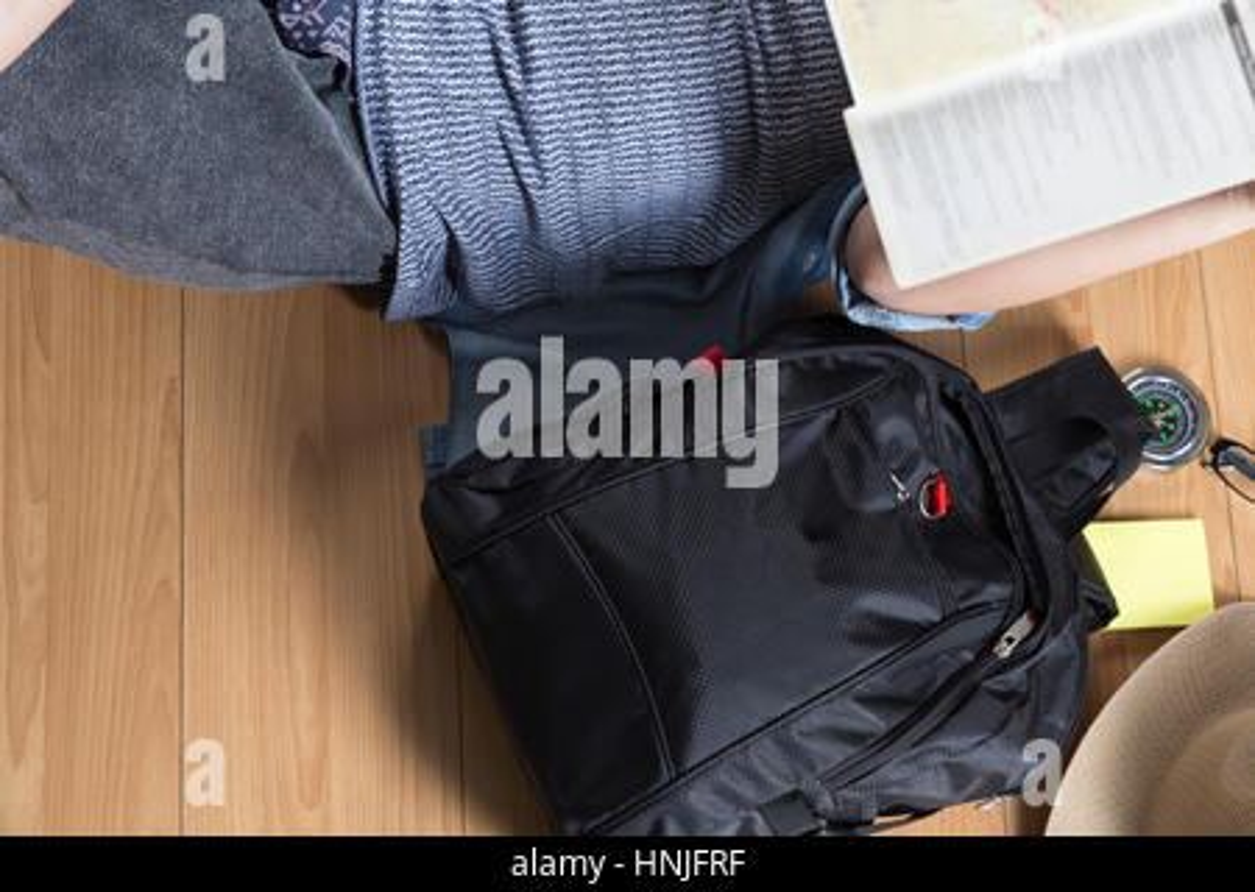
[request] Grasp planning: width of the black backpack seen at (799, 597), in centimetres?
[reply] about 28.5 cm
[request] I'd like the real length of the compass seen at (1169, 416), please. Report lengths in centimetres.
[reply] about 6.7 cm
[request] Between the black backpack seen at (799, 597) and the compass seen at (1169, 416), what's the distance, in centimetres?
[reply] about 35.0 cm
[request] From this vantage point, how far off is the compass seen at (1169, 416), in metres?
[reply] about 1.182 m
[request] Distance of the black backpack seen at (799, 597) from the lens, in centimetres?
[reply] about 99.0 cm
